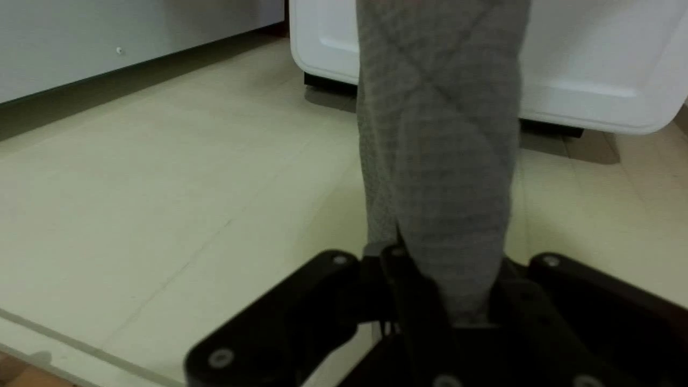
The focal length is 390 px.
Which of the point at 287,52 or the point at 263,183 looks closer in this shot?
the point at 263,183

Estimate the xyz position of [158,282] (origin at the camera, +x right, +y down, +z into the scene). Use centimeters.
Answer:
(-17.8, 8.3, 37.2)

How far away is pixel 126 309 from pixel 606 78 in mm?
631

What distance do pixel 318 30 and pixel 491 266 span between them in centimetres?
59.2

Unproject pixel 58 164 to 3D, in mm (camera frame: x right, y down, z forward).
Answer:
(-381, -40, 520)

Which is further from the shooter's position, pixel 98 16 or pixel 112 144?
pixel 98 16

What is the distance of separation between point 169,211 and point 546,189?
0.53 m

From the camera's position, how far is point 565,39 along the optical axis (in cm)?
52.9

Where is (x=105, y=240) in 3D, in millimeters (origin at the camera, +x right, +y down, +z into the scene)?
(-252, 48, 411)

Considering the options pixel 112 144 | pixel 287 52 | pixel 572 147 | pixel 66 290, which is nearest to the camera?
pixel 66 290

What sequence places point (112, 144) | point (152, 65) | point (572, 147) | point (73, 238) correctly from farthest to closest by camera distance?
point (152, 65) > point (572, 147) > point (112, 144) > point (73, 238)

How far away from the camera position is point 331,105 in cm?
79.2

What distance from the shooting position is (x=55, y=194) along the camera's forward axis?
0.47 m

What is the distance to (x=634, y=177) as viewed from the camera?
0.65m

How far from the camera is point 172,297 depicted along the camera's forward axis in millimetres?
359

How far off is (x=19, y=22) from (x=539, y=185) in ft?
2.49

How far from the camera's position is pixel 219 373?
0.271 ft

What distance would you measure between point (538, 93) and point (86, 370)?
606 mm

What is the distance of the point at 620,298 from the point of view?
10.7 cm

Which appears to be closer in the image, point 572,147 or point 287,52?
point 572,147

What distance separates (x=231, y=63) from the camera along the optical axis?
96.4 centimetres

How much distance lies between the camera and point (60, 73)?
591 millimetres

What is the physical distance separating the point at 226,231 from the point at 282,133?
0.891ft
